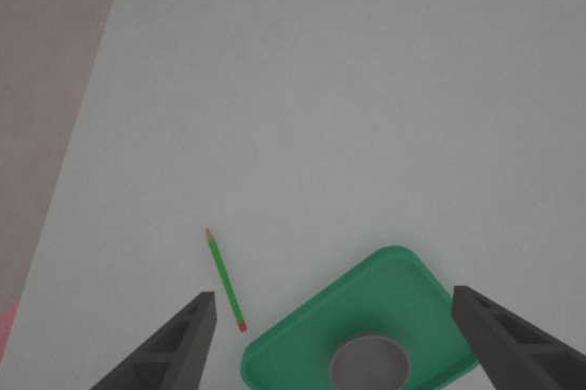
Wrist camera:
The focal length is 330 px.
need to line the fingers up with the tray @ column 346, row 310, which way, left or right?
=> right
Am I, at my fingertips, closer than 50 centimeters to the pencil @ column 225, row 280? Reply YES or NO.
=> YES
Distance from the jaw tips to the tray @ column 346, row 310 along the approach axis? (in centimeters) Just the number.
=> 19.5
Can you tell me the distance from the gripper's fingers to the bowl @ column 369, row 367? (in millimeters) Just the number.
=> 306
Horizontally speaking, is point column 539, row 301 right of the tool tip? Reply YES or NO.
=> YES
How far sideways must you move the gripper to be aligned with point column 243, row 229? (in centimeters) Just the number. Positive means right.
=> -6.6
